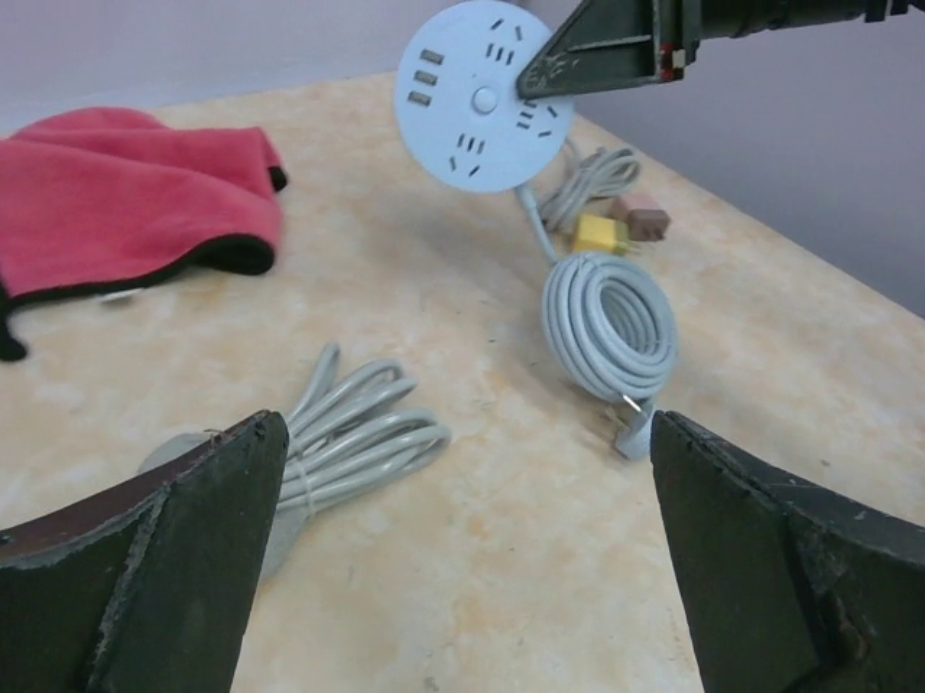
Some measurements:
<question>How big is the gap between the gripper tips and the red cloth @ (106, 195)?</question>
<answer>From the fingertips, the distance to the red cloth @ (106, 195) comes to 395 millimeters.</answer>
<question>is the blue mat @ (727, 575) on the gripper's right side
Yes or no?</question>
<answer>I can't answer that: there isn't a blue mat in the photo.</answer>
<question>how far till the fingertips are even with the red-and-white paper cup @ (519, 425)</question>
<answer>I don't see a red-and-white paper cup.</answer>
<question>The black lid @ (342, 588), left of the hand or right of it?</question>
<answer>I can't tell, because I don't see any black lid.</answer>
